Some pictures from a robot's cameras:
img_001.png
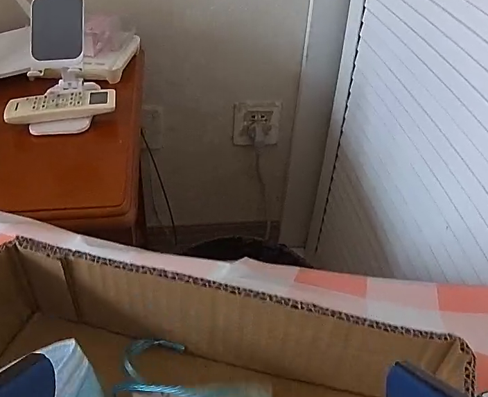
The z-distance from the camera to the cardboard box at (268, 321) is 250 mm.
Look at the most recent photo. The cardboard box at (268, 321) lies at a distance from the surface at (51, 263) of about 119 mm.
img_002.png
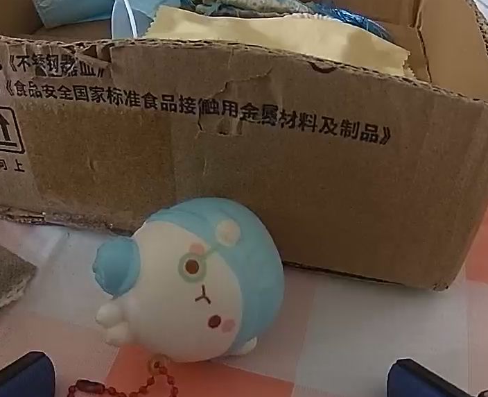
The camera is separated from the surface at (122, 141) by 158 mm.
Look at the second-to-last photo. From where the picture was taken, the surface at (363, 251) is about 807 mm away.
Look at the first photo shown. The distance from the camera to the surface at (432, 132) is 577 mm.
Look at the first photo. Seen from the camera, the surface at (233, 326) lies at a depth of 259 mm.
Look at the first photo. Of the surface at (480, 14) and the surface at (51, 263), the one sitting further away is the surface at (480, 14).
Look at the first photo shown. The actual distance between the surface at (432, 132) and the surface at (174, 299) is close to 429 mm.
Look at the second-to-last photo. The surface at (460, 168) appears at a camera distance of 521 mm.
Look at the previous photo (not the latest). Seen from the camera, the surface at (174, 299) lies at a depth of 258 mm.
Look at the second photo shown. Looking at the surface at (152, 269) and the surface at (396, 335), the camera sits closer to the surface at (152, 269).
